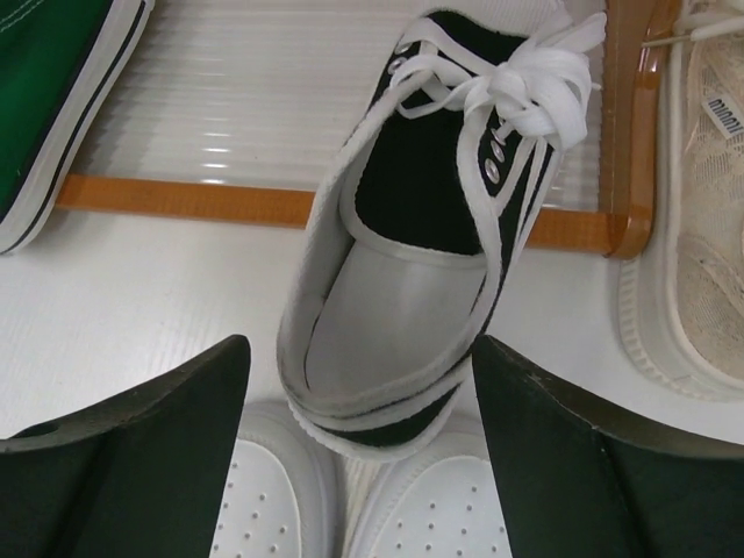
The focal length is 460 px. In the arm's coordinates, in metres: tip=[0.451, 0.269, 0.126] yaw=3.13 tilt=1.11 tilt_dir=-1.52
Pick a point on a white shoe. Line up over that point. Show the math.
White shoe: at (433, 506)
Where the gripper would land: (384, 363)
Error right in the picture ≈ 0.024 m
Error up in the picture ≈ -0.062 m
Picture right, in the arm's axes = (cos(yaw), sin(yaw)) = (cos(3.13), sin(3.13)) = (-1.000, 0.012)
Picture up, in the arm's axes = (-sin(yaw), cos(yaw)) = (-0.012, -1.000)
Move = error right × picture right + error up × picture up = 0.024 × (-1.000, 0.012) + (-0.062) × (-0.012, -1.000) = (-0.023, 0.062) m
New position = tip + move = (0.451, 0.269) + (-0.023, 0.062) = (0.428, 0.331) m
Distance to move = √((-0.023)² + 0.062²) = 0.066 m
Lined up to begin with (within 0.02 m)? 0.066 ≥ 0.02, so no
